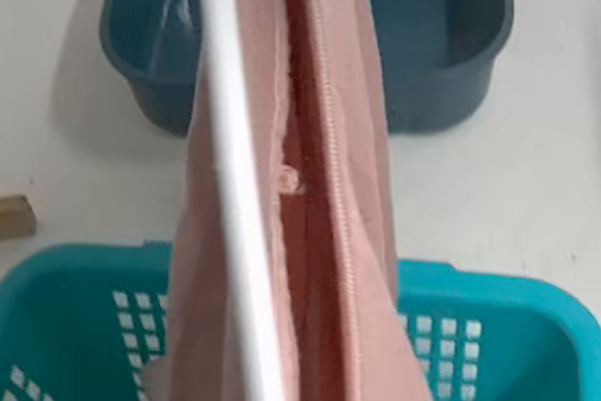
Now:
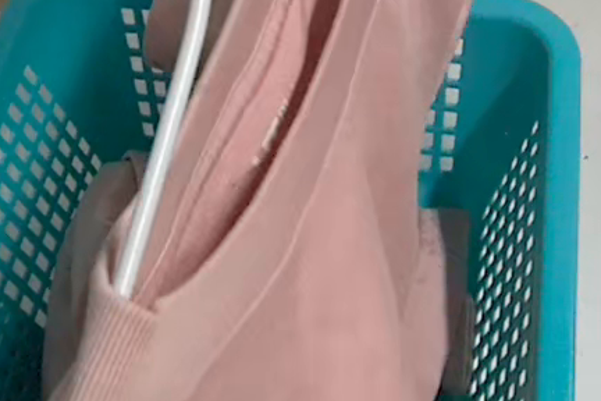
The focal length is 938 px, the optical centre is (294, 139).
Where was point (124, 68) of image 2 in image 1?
[119, 347]
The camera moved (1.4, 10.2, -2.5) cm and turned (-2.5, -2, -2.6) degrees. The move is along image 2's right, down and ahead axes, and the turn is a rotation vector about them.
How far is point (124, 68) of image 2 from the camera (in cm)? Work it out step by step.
Same point in image 1: (119, 347)
Lens distortion: small, but non-square pixels can throw off triangulation
Depth by eye ≈ 47.2 cm
